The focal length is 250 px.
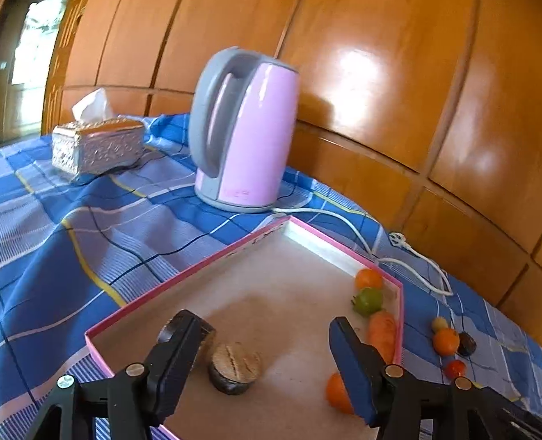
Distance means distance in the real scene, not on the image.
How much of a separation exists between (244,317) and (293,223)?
0.590 feet

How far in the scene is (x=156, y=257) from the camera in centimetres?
23.0

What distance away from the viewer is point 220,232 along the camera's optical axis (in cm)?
32.1

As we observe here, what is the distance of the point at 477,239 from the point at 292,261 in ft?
1.536

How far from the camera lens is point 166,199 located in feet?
1.192

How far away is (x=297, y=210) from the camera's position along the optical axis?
17.52 inches

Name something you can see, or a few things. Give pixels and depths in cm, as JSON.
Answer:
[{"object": "long orange carrot", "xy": [382, 333], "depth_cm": 20.2}, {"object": "green round fruit", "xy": [367, 299], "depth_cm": 24.9}, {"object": "orange fruit", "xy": [335, 392], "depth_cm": 14.3}, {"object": "shallow pink-rimmed cardboard tray", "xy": [152, 295], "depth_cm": 15.5}]

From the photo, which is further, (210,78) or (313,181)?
(313,181)

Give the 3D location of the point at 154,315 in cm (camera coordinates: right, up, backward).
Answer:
(-8.6, -6.8, -16.2)

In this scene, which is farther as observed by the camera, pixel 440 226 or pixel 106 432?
pixel 440 226

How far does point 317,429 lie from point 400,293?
207 millimetres

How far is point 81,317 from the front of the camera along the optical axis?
14.3 cm

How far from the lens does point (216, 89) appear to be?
27.3 cm

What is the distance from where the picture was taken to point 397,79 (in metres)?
0.421

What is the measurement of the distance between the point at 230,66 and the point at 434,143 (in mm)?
419

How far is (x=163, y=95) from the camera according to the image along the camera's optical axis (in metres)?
0.635

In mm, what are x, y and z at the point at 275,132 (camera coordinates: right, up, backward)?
(8, 128, -355)

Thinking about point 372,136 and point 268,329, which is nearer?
point 268,329
